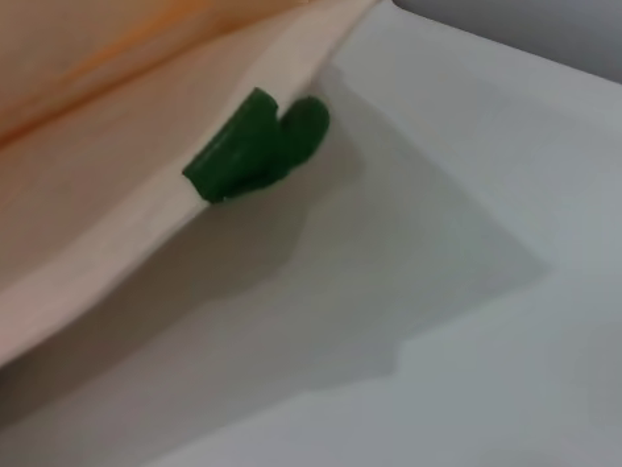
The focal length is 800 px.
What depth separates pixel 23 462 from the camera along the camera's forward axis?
0.981 feet

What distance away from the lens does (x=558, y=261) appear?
12.89 inches

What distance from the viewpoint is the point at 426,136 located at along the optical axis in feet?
1.34

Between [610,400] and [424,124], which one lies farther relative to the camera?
[424,124]

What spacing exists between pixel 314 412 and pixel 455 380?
5.3 centimetres

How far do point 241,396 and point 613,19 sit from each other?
0.975ft

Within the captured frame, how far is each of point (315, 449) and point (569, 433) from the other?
0.09 m

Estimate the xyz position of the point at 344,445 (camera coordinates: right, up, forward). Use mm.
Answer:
(12, -75, 282)

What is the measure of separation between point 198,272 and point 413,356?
11.0cm

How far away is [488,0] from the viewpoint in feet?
1.62

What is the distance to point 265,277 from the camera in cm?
35.0

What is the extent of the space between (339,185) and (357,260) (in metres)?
0.06

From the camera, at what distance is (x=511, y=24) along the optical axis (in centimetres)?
49.1

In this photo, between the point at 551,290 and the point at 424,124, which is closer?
the point at 551,290

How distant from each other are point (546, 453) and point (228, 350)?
12.8 centimetres

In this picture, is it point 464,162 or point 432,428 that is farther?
point 464,162

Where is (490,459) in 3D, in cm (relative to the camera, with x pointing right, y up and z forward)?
(6.0, -7.5, 26.7)

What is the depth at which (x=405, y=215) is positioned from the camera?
36.6 cm

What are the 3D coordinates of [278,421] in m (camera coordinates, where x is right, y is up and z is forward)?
(-0.012, -0.069, 0.294)

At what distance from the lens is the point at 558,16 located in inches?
18.34

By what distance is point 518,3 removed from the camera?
0.48 m
